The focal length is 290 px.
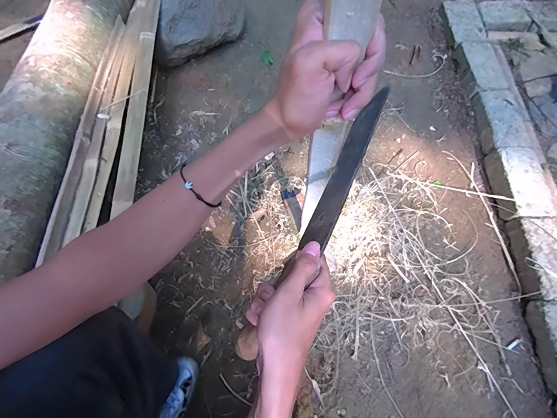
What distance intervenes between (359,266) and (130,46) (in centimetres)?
82.8

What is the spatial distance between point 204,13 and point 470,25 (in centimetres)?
89.8

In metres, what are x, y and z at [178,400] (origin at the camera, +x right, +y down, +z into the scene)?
(-0.204, 0.389, 0.585)

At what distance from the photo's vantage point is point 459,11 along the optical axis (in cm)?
102.5

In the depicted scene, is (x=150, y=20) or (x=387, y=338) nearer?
(x=387, y=338)

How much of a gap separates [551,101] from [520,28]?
31.3cm

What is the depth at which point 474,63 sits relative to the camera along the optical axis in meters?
0.938

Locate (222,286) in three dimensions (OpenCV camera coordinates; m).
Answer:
(-0.140, 0.192, 0.717)

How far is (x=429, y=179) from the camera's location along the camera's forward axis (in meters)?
0.868

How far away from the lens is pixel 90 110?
656 millimetres

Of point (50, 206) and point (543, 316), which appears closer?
point (50, 206)

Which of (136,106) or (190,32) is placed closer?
(136,106)

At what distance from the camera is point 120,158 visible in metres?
0.634

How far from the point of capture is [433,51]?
103.0 centimetres

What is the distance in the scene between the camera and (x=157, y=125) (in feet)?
2.896

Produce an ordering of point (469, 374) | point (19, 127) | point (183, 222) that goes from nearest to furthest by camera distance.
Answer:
point (183, 222) < point (19, 127) < point (469, 374)

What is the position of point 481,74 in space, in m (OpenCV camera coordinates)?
(0.646, -0.427, 0.919)

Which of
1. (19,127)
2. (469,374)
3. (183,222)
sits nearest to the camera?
(183,222)

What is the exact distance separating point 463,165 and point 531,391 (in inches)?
23.44

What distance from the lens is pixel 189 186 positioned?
0.244 m

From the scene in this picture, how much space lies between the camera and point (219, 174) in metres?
0.248

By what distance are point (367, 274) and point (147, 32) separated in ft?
2.806

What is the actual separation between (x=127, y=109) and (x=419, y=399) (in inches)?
37.33
